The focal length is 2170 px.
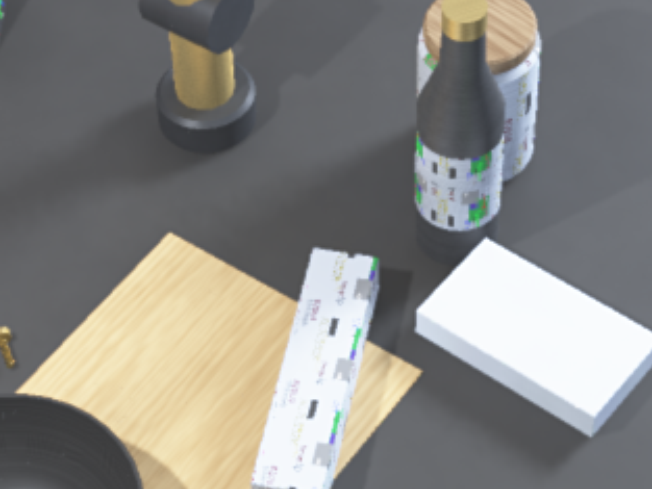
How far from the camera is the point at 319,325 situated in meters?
1.492

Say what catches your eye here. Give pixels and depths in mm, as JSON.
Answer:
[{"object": "box", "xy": [315, 388], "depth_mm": 1459}]

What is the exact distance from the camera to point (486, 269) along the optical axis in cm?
153.6

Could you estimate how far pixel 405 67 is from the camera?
169.7 cm

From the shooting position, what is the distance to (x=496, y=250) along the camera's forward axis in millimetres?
1546

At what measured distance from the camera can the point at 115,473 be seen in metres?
1.406

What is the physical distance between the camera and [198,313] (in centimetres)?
154.6

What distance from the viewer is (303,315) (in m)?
1.498

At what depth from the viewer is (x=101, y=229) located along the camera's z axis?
1.599m

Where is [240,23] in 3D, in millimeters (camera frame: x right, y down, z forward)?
(-62, -160, 1573)
